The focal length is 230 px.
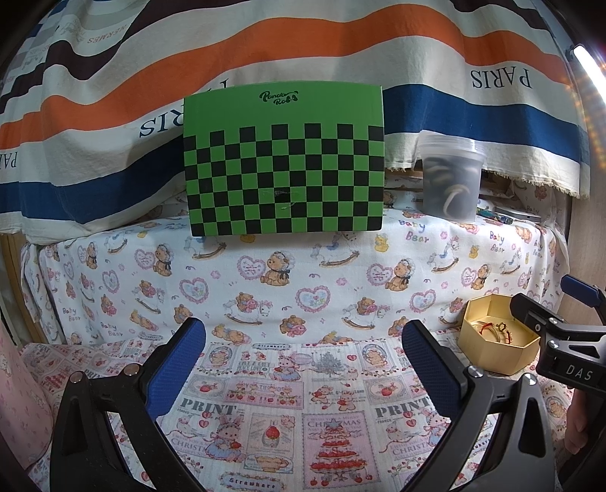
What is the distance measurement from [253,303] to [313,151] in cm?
16.3

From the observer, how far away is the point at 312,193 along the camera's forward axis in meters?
0.18

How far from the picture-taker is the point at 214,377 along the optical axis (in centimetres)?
20.0

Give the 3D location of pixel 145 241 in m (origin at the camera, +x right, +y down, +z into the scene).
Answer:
(-0.175, -0.013, 0.219)

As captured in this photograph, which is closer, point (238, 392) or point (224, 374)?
point (238, 392)

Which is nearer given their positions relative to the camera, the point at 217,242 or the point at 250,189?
the point at 250,189

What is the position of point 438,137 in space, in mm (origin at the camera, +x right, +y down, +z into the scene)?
(158, -133, 211)

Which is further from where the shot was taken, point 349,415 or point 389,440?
point 349,415

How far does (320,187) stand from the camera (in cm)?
18.3

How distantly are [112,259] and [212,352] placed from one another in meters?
0.17

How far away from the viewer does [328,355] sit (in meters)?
0.24

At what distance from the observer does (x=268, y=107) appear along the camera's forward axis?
158mm

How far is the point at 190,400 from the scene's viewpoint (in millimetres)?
165

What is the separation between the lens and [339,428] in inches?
5.78

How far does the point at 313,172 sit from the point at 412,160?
0.15m

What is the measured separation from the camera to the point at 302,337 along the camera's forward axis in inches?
10.07

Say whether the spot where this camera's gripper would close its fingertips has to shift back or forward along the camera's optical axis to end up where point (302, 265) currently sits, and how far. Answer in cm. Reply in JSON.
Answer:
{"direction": "forward", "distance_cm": 9.8}

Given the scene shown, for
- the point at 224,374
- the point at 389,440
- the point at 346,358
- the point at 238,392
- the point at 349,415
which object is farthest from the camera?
the point at 346,358

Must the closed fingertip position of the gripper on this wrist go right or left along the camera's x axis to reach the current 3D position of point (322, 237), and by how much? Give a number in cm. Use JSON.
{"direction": "right", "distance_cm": 2.0}

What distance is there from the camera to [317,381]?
201mm

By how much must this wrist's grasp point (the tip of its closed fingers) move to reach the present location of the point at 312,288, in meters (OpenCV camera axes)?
(0.012, 0.002, 0.107)

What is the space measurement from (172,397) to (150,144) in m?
0.26

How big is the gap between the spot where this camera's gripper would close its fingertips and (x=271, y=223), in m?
0.09

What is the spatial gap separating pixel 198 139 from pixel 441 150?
0.828 feet

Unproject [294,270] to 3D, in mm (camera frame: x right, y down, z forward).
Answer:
(-7, 18, 231)

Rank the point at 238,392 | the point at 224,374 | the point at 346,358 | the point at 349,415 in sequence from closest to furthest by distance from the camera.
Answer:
the point at 349,415 < the point at 238,392 < the point at 224,374 < the point at 346,358

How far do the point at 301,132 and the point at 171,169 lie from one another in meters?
0.20
